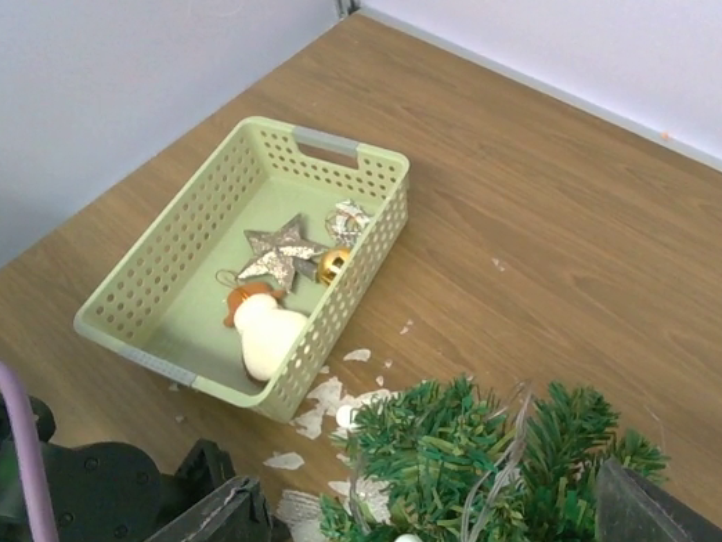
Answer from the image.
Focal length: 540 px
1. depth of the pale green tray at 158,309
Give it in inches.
Roughly 22.1 inches.
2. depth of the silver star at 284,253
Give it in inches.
Roughly 22.9 inches.
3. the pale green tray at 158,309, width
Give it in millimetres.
Roughly 215 millimetres.
